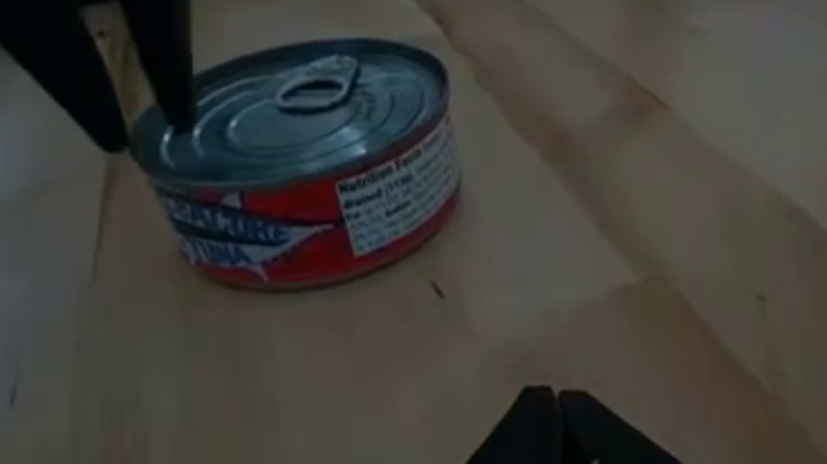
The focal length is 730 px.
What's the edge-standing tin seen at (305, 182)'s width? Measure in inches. 2.9 inches
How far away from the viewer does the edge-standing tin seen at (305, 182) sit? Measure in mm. 166 millimetres
